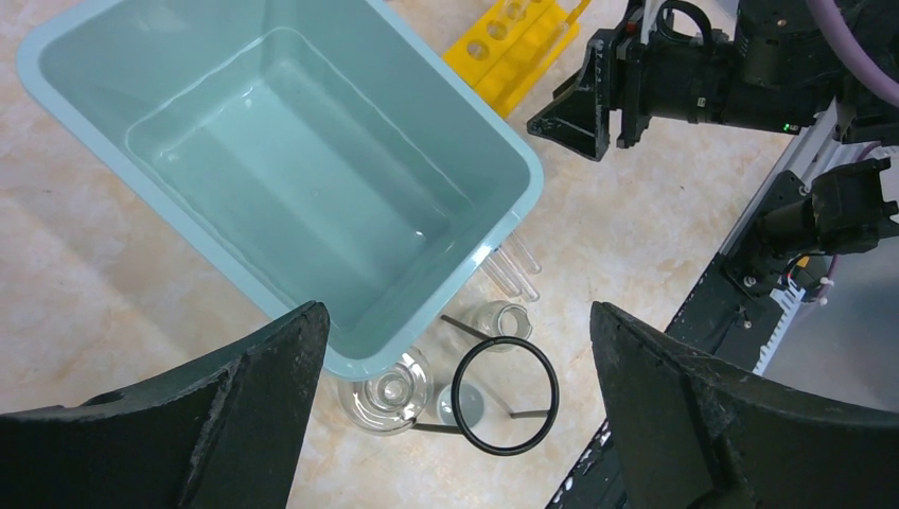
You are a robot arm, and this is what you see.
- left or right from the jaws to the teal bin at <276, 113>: Left
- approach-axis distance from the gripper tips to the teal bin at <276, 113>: 30.5cm
